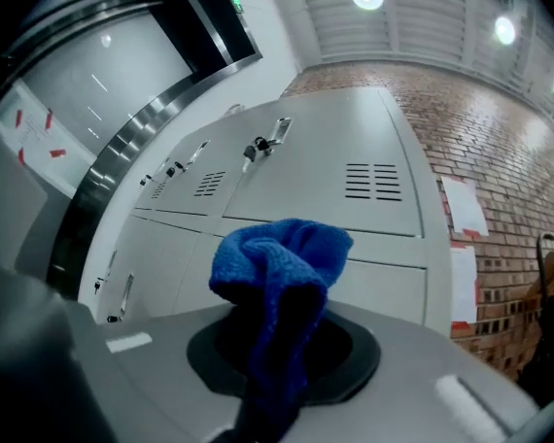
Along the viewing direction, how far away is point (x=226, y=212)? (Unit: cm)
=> 22.4 centimeters.
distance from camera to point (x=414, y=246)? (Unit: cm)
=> 10.5 centimeters.
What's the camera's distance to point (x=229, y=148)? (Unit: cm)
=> 33.6 centimeters.
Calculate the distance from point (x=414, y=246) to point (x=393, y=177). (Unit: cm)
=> 8.9 centimeters.
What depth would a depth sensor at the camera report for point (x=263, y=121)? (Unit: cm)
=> 34.4 centimeters.
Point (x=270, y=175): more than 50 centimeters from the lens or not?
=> No.
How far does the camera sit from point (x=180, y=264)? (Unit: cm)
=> 21.3 centimeters.
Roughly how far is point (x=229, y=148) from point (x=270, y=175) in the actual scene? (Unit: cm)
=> 18.9 centimeters.
